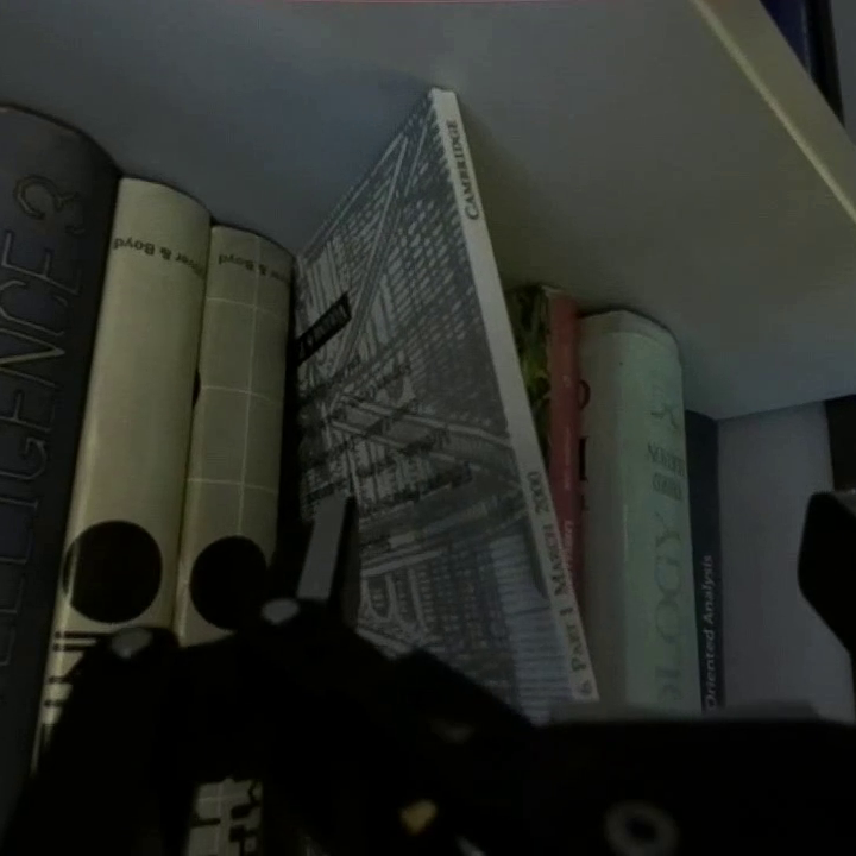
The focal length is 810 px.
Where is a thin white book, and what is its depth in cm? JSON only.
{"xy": [136, 423], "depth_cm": 19.9}
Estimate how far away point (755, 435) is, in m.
0.322
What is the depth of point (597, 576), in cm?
23.1
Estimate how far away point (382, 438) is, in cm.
19.6
